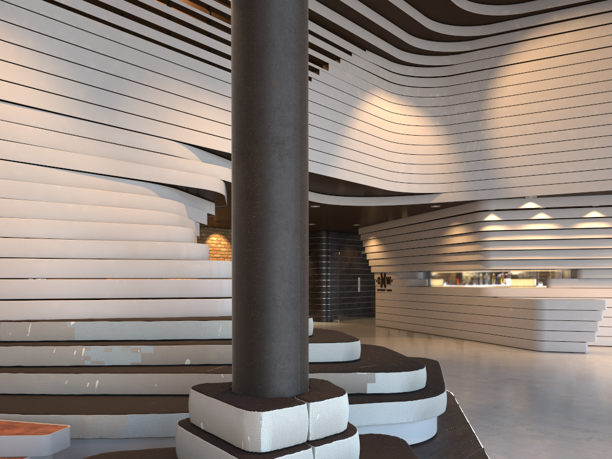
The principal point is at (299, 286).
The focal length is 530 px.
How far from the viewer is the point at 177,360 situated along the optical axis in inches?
167

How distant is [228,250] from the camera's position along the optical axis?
43.7 ft

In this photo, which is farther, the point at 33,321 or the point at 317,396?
the point at 33,321

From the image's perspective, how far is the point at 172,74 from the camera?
6.13 meters

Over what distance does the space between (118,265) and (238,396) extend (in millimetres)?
2835

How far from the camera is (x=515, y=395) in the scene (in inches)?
222

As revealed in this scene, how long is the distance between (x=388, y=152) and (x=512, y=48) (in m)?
2.76

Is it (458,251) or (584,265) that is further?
(458,251)

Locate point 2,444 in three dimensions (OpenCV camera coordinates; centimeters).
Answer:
(-168, 90, 298)

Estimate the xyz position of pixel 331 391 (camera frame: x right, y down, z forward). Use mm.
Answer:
(152, 500, 2501)

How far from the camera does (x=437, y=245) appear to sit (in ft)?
38.2

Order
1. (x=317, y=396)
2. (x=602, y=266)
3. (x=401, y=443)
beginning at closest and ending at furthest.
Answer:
(x=317, y=396), (x=401, y=443), (x=602, y=266)

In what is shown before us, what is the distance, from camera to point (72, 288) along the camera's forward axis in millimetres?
4636

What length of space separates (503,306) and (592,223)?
2.10 metres

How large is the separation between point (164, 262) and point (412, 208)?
7052mm

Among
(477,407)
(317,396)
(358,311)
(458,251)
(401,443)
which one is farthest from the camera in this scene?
(358,311)

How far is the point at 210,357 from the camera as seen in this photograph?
4.25 metres

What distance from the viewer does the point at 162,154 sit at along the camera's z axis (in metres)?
6.05

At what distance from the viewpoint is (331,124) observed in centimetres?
836

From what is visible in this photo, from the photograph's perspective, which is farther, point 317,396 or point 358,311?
point 358,311

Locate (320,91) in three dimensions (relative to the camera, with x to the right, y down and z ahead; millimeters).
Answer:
(321, -3023, 8155)

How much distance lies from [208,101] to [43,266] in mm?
3063

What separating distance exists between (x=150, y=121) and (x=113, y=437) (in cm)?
379
